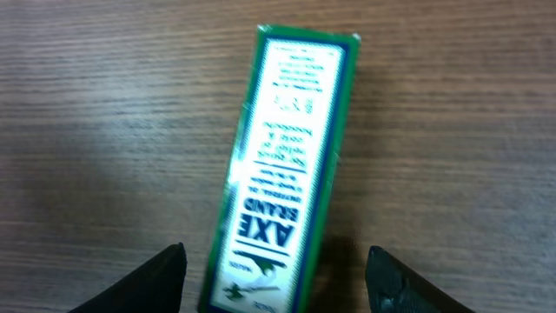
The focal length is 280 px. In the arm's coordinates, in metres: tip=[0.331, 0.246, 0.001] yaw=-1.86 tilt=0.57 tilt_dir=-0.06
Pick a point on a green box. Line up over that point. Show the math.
Green box: at (263, 256)
Where the gripper would land: (274, 259)
Gap right in the image ≈ -0.001 m
Gap up in the image ≈ 0.004 m
Image right, in the arm's axes = (cos(yaw), sin(yaw)) = (cos(-1.86), sin(-1.86)) = (-0.285, -0.958)
Image up, in the arm's axes = (-sin(yaw), cos(yaw)) = (0.958, -0.285)
Move = gap right · image right + gap up · image up = -0.001 · (-0.285, -0.958) + 0.004 · (0.958, -0.285) = (0.004, 0.000) m
Target = tip + move = (0.331, 0.246) + (0.004, 0.000) = (0.335, 0.246) m
Length of the move = √(0.004² + 0.000²) = 0.004 m
Lined up already (within 0.02 m)? 0.004 < 0.02, so yes
